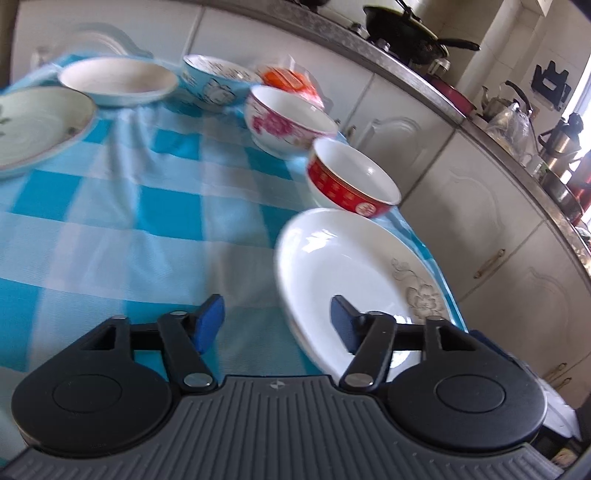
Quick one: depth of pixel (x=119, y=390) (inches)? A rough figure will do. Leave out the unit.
2
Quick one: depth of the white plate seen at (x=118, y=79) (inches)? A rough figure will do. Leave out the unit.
13
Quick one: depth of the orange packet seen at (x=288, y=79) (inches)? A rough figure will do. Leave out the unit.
16
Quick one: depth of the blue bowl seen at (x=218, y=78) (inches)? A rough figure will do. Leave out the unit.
12
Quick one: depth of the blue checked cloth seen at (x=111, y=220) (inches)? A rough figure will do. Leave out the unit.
7
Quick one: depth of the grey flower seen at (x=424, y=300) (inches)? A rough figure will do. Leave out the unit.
8
